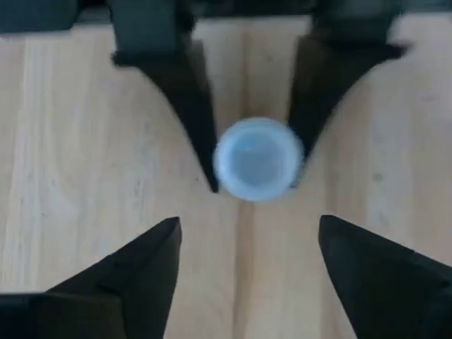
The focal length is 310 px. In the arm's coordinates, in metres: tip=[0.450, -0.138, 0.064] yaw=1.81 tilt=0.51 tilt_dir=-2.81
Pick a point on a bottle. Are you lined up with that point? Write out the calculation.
Bottle: pixel (259, 157)
Spot straight below the gripper: (247, 224)
Offset right in the image: about 0.004 m
Offset up in the image: about 0.026 m
Image right, in the arm's axes = (cos(yaw), sin(yaw)) = (cos(1.81), sin(1.81)) = (-0.237, 0.972)
Image up, in the arm's axes = (-sin(yaw), cos(yaw)) = (-0.972, -0.237)
Move = offset right * image right + offset up * image up = 0.004 * (-0.237, 0.972) + 0.026 * (-0.972, -0.237) = (-0.026, -0.002) m
New position = tip + move = (0.450, -0.138) + (-0.026, -0.002) = (0.424, -0.140) m
Distance to move = sqrt((-0.026)^2 + (-0.002)^2) = 0.026 m
Lined up (within 0.02 m)? 0.026 >= 0.02, so no
